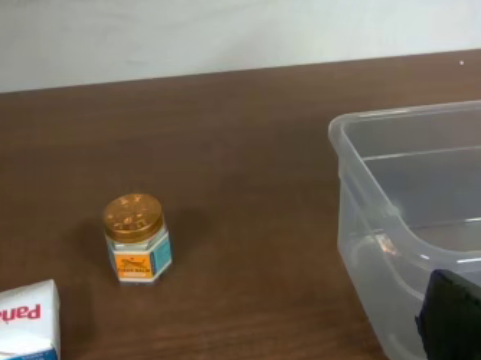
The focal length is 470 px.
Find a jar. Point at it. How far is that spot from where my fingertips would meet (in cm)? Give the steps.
Where the fingertips would meet: at (196, 297), depth ≈ 9.5 cm
Jar: at (133, 215), depth ≈ 29.9 cm
Forward = object depth - fingertip depth = 29.9 - 9.5 = 20.4 cm
Right of the fingertips ≈ -4.2 cm
Down from the fingertips ≈ 1.9 cm
Straight-line distance = √(forward² + right² + down²) = √(20.4² + (-4.2)² + 1.9²) = 20.9 cm
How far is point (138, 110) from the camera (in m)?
0.55
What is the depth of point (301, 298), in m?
0.30
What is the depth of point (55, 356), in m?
0.26
